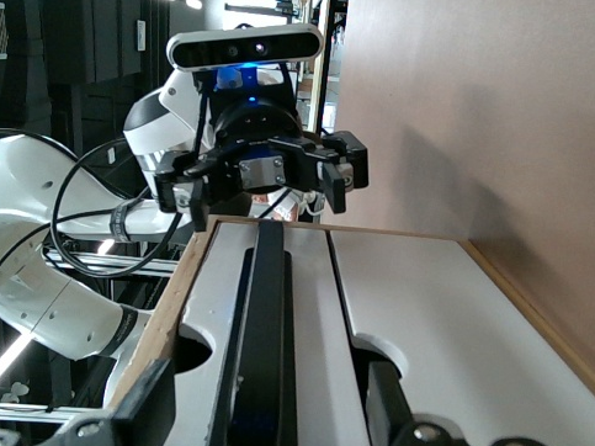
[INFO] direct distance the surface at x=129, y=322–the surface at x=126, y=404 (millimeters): 655
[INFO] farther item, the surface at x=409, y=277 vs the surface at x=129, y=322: surface at x=129, y=322
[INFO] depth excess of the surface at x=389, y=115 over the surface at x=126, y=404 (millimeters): 540
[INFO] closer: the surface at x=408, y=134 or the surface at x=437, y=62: surface at x=437, y=62
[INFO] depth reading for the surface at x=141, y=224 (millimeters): 523
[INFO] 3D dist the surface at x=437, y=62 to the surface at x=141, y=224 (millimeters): 358
